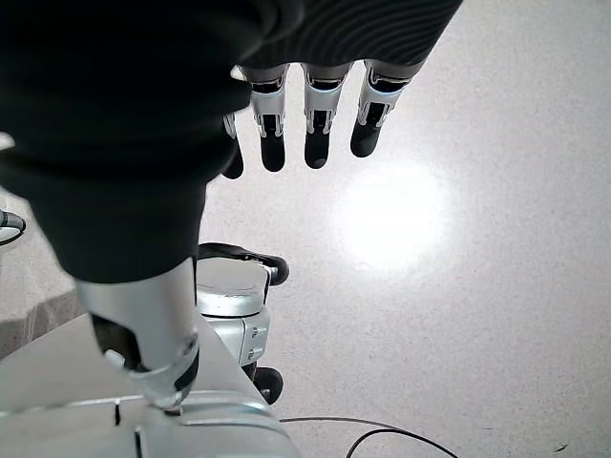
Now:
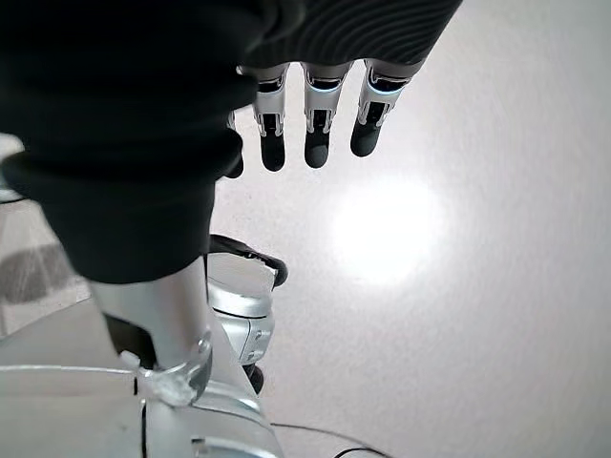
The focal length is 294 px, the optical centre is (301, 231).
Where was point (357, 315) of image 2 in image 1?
[367, 300]
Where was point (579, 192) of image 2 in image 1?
[577, 137]
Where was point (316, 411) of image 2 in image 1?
[341, 405]
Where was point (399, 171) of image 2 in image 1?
[386, 147]
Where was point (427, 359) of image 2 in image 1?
[446, 334]
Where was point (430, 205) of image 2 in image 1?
[423, 176]
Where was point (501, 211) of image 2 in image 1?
[499, 170]
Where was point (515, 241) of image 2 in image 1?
[518, 199]
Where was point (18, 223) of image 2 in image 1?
[14, 263]
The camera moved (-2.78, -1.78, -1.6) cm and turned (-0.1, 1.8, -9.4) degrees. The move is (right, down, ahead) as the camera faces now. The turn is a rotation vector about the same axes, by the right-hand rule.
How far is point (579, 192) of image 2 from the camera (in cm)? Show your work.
In image 1: (577, 137)
Lens distortion: small
With the camera's turn undone = (577, 137) rotated by (0.1, -1.8, 9.4) degrees = (571, 183)
Parallax in y = 183 - 192 = -9 px, too small to triangulate
Depth: about 68.6 cm
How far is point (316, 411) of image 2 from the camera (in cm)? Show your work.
In image 1: (341, 405)
Lens distortion: small
With the camera's turn undone = (341, 405) rotated by (0.1, -1.8, 9.4) degrees = (303, 407)
Parallax in x = 303 - 316 = -13 px
Pixels from centre = 303 - 301 = 2 px
Depth = (focal length * move right - pixels from centre * move ahead) / parallax = (294 * (-2.78) - 2 * (-1.6)) / (-13) = (-817.32 - (-3.2)) / (-13) = -814.12 / (-13) = 62.6 cm
